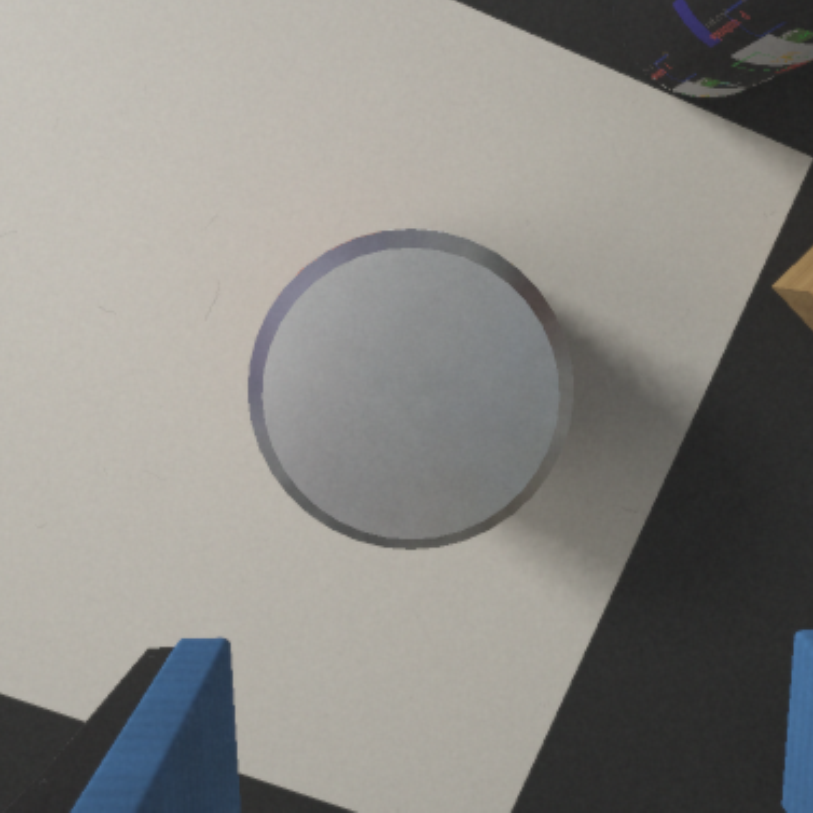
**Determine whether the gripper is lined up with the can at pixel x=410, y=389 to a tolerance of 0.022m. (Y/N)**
N

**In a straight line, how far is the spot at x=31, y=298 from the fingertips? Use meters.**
0.243m

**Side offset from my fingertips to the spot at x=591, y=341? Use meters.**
0.045m right

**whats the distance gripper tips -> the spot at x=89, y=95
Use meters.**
0.251m

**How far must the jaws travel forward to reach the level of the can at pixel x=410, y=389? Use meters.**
0.080m

